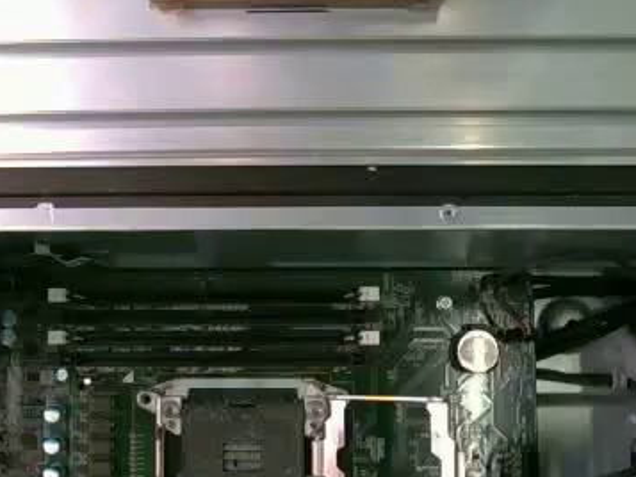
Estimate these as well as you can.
(1) Estimate the distance that separates the spot at pixel (77,447) and the spot at pixel (255,134). Give it in mm.
Solution: 186 millimeters.
(2) distance camera the spot at pixel (77,447)
Give it in mm.
Solution: 322 millimeters.
(3) Is the spot at pixel (570,387) more distant from the camera than 600 millimeters? Write 1 for yes and 0 for no.
Solution: 0
(4) So how far away from us is the spot at pixel (56,50) in this picture? Give it in mm.
Solution: 378 millimeters.
